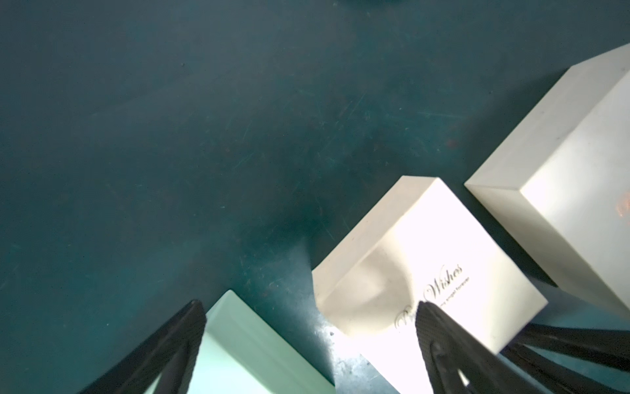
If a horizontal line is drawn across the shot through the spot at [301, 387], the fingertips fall above it.
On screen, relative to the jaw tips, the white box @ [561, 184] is higher.
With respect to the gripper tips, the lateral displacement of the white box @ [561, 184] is 112 millimeters to the right.
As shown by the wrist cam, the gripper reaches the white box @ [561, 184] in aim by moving up.
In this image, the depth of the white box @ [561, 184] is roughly 99 millimeters.
